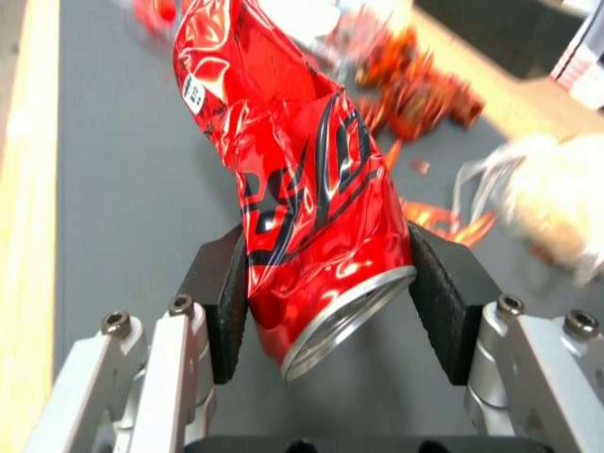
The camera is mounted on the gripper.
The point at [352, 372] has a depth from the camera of 146 millimetres.
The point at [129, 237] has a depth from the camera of 163 millimetres.
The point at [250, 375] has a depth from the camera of 136 millimetres.
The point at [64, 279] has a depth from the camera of 144 millimetres.
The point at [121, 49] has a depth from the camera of 264 millimetres.
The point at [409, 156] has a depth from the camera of 265 millimetres.
